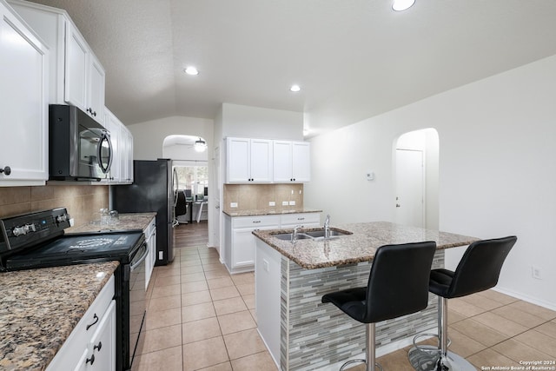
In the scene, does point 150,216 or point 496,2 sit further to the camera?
point 150,216

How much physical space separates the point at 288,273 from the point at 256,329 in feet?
3.33

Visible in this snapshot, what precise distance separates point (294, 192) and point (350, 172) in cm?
148

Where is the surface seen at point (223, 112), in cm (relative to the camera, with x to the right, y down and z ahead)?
(-89, -120, 421)

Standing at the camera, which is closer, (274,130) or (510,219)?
(510,219)

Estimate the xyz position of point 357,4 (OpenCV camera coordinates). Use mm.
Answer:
(584, -1328, 1882)

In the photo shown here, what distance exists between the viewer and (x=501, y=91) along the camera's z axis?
3.00 meters

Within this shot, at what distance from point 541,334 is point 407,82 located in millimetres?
2901

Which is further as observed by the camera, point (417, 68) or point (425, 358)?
point (417, 68)

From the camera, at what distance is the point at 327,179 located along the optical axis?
637 cm

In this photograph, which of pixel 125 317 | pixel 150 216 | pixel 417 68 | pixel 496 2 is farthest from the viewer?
pixel 150 216

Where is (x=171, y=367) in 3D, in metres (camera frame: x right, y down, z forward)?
(-0.79, 1.36, 1.90)

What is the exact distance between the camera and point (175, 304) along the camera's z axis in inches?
114

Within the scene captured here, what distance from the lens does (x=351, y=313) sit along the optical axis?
1.44 meters

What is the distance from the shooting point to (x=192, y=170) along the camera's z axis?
29.6 feet

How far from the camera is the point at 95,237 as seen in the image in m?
1.97

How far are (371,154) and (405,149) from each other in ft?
2.26

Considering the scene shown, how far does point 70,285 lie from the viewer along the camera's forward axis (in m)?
1.17

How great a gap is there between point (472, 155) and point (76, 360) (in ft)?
13.6

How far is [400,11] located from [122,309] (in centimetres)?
282

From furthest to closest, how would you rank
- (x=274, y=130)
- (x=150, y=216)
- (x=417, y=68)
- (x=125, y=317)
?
(x=274, y=130) → (x=150, y=216) → (x=417, y=68) → (x=125, y=317)

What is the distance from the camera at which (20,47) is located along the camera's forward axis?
3.75 ft

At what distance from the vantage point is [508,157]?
295 centimetres
